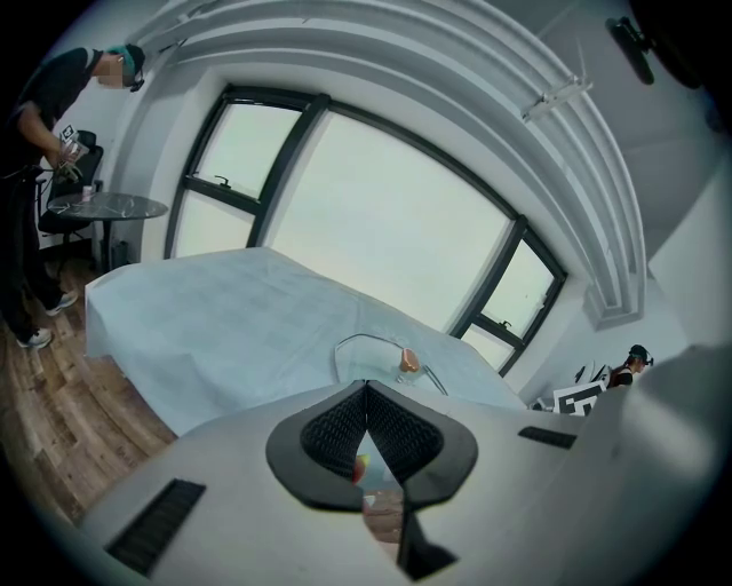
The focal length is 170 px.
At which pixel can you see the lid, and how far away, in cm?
(372, 350), 44.7 cm

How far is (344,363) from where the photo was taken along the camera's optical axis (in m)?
0.35

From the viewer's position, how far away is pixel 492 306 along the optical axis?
4.165 feet

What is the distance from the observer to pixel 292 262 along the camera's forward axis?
796mm

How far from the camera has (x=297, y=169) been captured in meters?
0.98

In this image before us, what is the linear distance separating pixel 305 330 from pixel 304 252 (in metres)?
0.91

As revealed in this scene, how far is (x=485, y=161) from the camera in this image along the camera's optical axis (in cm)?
76.3

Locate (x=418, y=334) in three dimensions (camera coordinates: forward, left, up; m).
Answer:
(0.730, -0.234, -0.173)

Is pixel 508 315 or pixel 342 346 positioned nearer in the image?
pixel 342 346

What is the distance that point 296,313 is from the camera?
43.3 cm

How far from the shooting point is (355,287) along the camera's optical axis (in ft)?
4.07

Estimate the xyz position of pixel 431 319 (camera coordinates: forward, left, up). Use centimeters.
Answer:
(132.3, -53.7, -19.7)

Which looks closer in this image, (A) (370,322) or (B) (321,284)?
(A) (370,322)

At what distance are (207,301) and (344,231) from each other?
96.5cm

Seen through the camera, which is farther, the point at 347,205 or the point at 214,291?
the point at 347,205

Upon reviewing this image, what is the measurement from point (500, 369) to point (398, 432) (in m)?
2.15

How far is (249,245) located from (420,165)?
4.219 feet

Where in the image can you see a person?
(21, 177)

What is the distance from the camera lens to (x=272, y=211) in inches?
40.48
